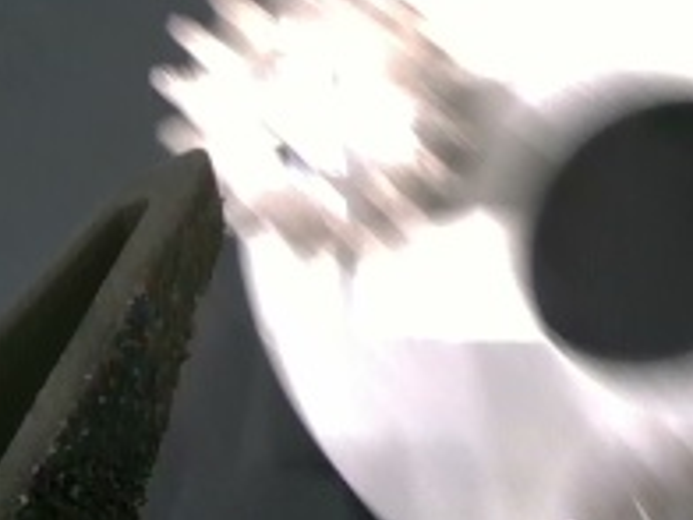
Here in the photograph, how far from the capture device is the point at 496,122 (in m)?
0.185

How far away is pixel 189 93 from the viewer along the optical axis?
0.190 m

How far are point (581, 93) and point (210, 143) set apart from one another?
0.060m

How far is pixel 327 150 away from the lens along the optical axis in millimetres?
178

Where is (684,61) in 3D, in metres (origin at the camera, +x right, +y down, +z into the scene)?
(0.054, -0.031, 0.176)

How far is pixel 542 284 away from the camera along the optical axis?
191mm

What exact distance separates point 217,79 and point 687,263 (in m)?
0.081

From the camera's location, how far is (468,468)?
0.194 meters

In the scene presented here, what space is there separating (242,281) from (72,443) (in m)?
0.117

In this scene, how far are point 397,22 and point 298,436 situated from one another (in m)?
0.076

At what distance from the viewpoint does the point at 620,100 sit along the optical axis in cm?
18.2

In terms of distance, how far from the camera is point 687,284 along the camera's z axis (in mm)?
185

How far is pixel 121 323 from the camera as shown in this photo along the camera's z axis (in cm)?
10.2

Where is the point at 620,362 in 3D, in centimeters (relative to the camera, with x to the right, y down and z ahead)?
(4.7, 1.7, 19.0)

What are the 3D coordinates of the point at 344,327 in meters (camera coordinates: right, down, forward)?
(0.001, 0.011, 0.194)

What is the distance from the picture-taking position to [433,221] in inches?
7.36
